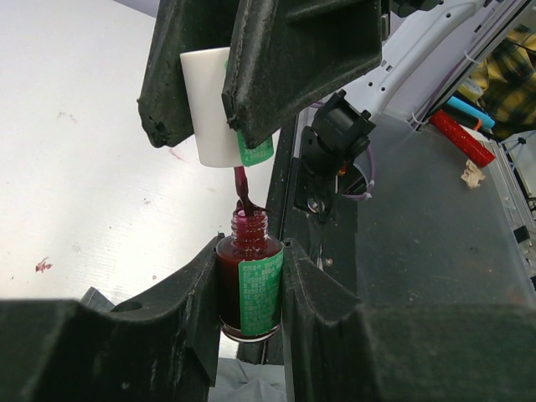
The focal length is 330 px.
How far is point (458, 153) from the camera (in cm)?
80.2
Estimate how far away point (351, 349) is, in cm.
3.9
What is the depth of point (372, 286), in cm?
49.2
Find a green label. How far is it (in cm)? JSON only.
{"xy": [260, 276], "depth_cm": 11.2}
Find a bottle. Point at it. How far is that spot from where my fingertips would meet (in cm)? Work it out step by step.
Where the fingertips would meet: at (256, 246), depth ≈ 14.9 cm
Bottle: at (249, 255), depth ≈ 11.3 cm
Ahead = object depth - fingertip depth = 11.3 - 14.9 = -3.6 cm
Right of the fingertips ≈ -0.1 cm
Down from the fingertips ≈ -0.1 cm
Total distance = √(ahead² + right² + down²) = √((-3.6)² + (-0.1)² + (-0.1)²) = 3.6 cm
